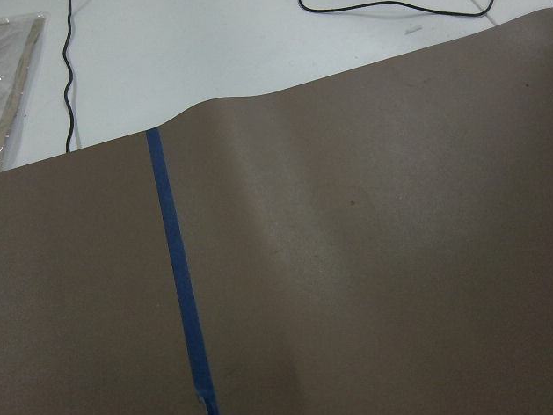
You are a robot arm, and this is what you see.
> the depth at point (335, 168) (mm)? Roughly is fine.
Approx. 291 millimeters
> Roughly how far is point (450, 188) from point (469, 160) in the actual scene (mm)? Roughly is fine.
Approx. 28 millimeters
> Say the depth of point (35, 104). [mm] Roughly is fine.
Approx. 501 millimeters
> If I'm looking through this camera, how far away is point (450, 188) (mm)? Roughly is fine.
Approx. 275 millimeters
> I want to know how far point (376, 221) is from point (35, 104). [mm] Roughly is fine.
Approx. 451 millimeters
